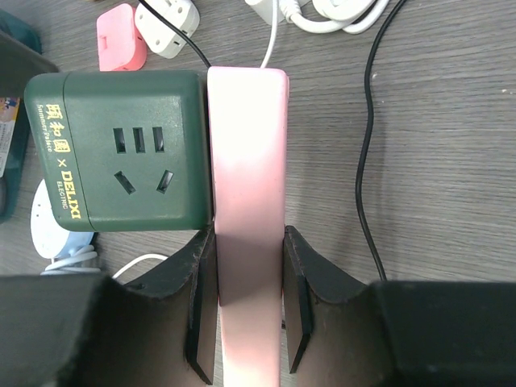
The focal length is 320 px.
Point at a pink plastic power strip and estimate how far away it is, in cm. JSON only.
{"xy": [247, 98], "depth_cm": 10.5}
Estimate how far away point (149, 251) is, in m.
0.32
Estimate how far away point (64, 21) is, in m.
0.41
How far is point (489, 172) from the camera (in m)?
0.17
